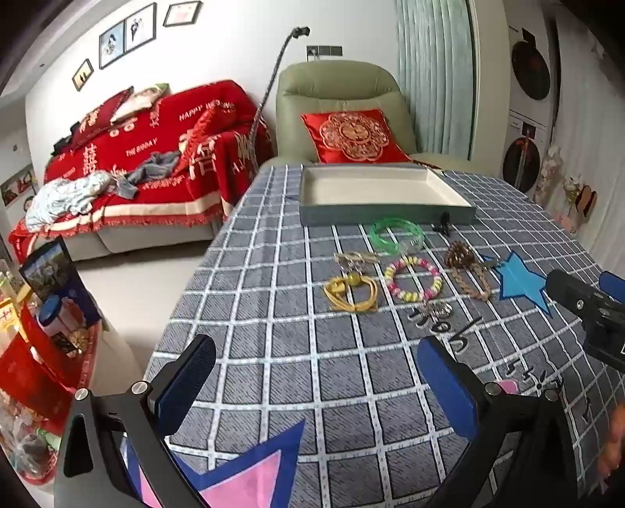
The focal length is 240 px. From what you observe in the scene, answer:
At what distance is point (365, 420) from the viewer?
0.14 metres

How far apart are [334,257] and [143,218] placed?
110.6 cm

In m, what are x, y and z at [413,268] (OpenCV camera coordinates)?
(0.114, 0.002, 0.265)

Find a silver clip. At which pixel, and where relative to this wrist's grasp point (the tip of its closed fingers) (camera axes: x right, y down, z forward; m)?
[354,259], offset (0.045, -0.044, 0.148)

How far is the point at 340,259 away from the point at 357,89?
1256 mm

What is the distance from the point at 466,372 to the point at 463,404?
0.54 inches

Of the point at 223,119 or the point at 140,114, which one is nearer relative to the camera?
the point at 223,119

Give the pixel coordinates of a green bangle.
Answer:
(397,231)

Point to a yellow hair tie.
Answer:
(352, 294)

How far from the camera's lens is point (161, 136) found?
3.997 ft

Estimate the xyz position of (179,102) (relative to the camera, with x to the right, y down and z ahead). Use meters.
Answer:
(-0.919, -1.112, 1.147)

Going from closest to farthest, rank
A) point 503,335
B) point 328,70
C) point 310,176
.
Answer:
1. point 503,335
2. point 310,176
3. point 328,70

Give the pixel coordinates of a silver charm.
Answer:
(434,311)

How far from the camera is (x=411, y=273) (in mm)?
259

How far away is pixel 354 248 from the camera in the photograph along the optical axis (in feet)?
0.98

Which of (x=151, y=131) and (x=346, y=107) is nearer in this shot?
(x=346, y=107)

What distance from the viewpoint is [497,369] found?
0.15m

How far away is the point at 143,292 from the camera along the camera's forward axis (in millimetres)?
1038

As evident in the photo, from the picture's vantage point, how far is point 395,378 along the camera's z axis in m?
0.17

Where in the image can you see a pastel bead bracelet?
[413, 278]

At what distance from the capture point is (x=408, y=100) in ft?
4.12

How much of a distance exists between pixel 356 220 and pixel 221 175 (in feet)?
2.45

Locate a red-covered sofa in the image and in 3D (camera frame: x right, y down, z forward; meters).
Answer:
(145, 153), at (-1.191, -0.798, 1.241)
